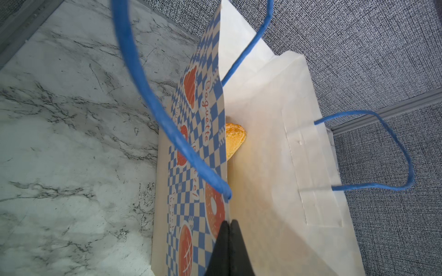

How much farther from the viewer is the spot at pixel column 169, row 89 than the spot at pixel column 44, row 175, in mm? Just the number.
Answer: 154
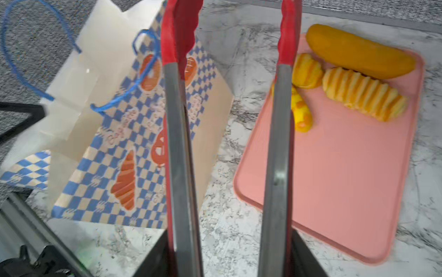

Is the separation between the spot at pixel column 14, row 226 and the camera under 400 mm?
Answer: No
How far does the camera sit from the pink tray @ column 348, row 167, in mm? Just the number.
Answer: 418
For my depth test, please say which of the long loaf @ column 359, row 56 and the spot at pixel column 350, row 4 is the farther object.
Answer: spot at pixel column 350, row 4
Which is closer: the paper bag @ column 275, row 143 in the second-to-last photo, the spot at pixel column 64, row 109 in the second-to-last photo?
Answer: paper bag @ column 275, row 143 in the second-to-last photo
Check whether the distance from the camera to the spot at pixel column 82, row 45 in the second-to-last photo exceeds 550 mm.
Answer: No
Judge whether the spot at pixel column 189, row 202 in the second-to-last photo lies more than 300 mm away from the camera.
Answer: No
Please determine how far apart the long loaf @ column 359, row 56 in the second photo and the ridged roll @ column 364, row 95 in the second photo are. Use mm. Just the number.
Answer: 74
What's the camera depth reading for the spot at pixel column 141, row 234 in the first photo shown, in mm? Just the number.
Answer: 281
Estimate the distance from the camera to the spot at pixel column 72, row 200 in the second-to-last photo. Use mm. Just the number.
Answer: 244
